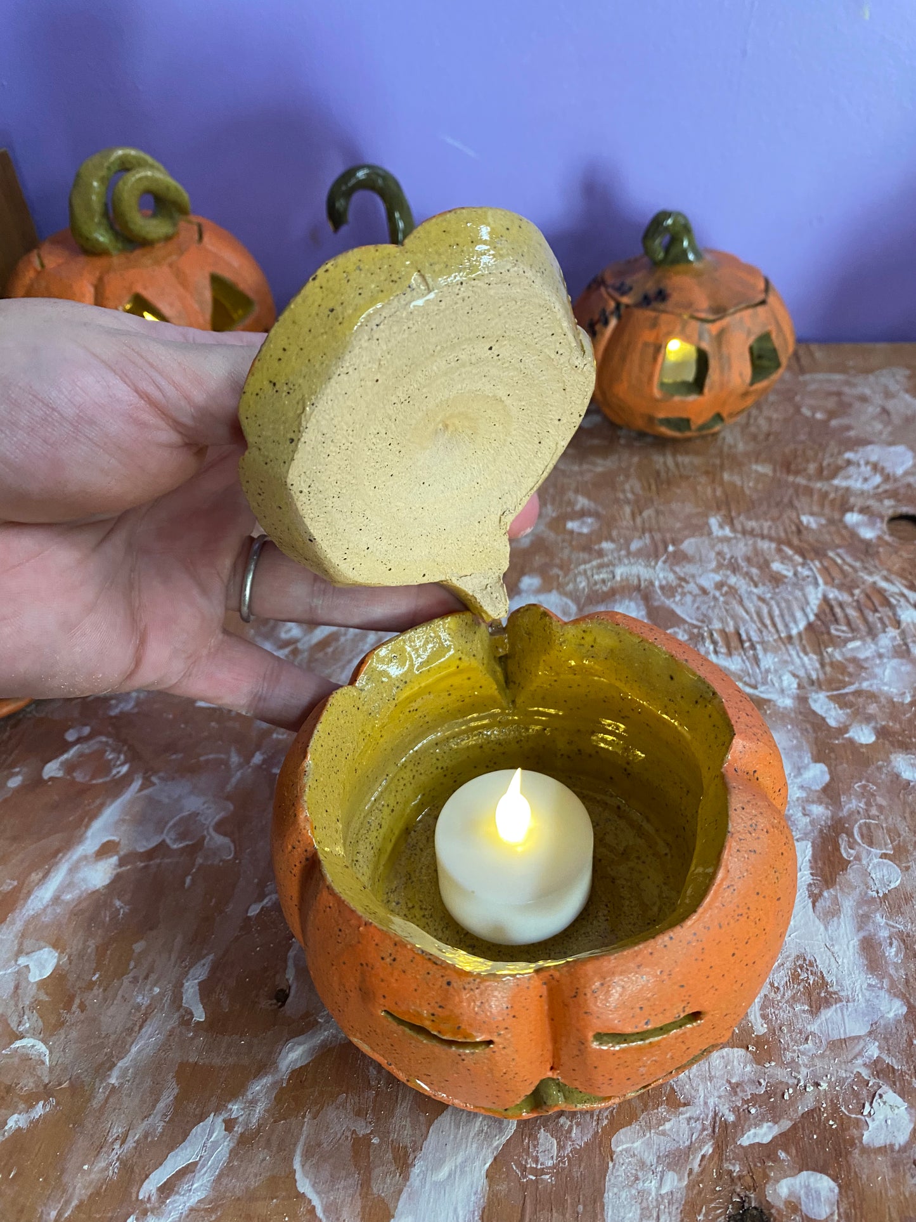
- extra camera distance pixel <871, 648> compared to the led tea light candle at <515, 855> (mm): 80
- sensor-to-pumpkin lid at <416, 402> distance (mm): 264
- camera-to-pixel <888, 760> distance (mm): 339
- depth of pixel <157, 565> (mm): 358
